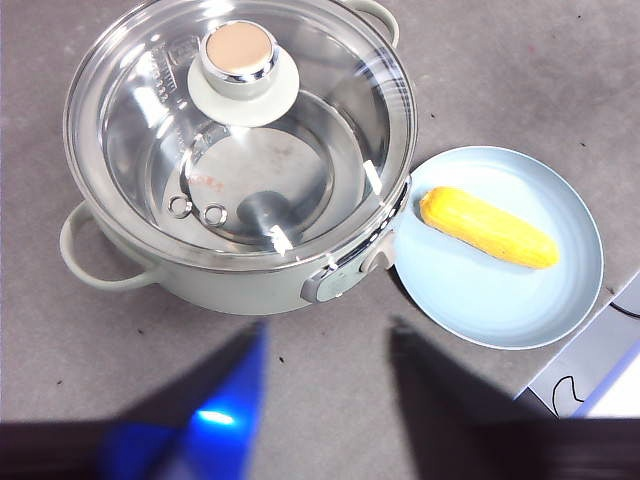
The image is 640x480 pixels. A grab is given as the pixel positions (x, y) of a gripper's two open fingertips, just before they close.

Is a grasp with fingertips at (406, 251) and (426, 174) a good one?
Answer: No

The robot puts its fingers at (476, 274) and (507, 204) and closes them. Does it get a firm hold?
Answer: Yes

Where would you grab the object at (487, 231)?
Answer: [[475, 274], [493, 196]]

